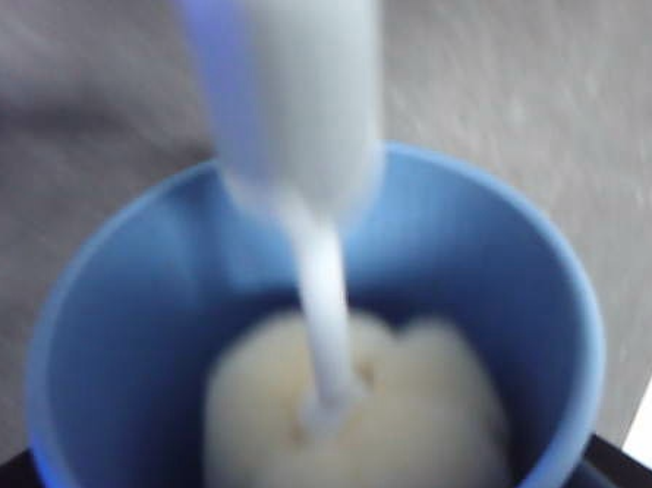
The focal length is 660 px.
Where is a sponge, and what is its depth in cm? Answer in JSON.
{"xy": [352, 441], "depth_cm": 11.0}
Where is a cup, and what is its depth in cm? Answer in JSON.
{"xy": [141, 370], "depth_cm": 11.1}
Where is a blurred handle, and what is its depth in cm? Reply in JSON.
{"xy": [279, 60], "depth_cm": 8.8}
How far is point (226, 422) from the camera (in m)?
0.116
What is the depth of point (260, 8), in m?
0.085
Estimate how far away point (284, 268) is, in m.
0.130
